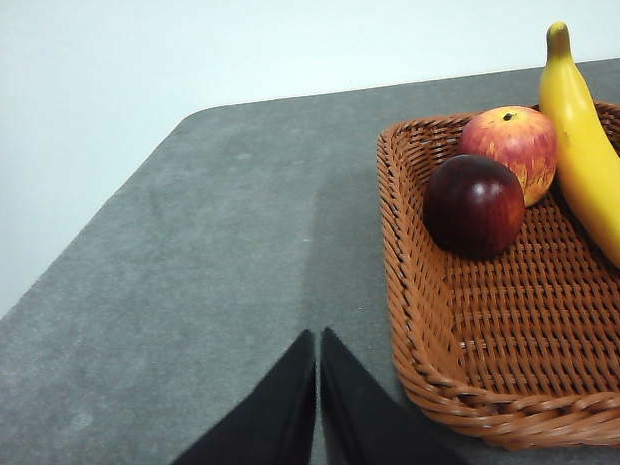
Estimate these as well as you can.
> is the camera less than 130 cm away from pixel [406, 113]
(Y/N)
Y
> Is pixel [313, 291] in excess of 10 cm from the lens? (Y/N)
Y
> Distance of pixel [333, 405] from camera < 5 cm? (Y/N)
N
